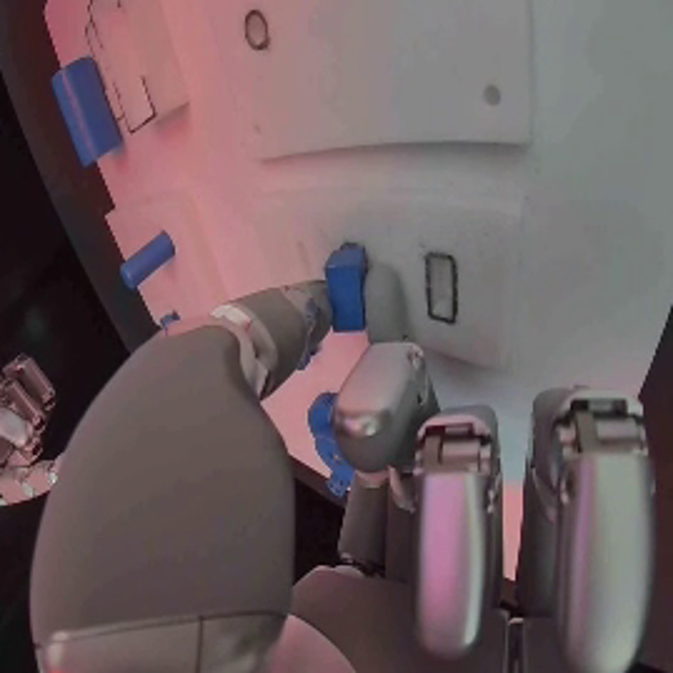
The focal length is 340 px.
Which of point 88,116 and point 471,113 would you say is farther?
point 88,116

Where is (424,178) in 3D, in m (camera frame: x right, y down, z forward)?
(0.029, -0.043, 0.111)

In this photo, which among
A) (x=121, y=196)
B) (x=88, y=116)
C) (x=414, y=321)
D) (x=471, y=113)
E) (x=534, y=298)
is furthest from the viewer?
(x=121, y=196)

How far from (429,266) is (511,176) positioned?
3.9cm

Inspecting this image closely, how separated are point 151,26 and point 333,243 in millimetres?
131

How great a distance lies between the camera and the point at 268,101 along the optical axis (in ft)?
0.401

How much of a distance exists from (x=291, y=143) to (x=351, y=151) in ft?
0.079

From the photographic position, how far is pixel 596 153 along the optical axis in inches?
2.93

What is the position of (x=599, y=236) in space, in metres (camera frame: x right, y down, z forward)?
(0.078, -0.026, 0.084)

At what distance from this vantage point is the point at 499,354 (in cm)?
12.2

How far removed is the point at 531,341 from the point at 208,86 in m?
0.166

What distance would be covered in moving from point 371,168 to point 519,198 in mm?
52

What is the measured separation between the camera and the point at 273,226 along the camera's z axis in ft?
0.523

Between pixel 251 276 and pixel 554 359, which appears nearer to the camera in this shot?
pixel 554 359

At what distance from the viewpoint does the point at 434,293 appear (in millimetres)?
125

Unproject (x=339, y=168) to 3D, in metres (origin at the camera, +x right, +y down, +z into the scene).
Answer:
(0.001, -0.052, 0.129)

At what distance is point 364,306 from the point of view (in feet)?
0.433

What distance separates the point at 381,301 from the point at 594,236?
0.248ft

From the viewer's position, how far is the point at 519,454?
147 millimetres

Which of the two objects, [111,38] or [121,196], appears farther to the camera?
[121,196]

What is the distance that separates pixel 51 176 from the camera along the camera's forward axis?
36.7cm

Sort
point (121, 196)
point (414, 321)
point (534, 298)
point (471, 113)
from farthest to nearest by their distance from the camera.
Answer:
point (121, 196)
point (414, 321)
point (534, 298)
point (471, 113)

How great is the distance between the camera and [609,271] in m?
0.087
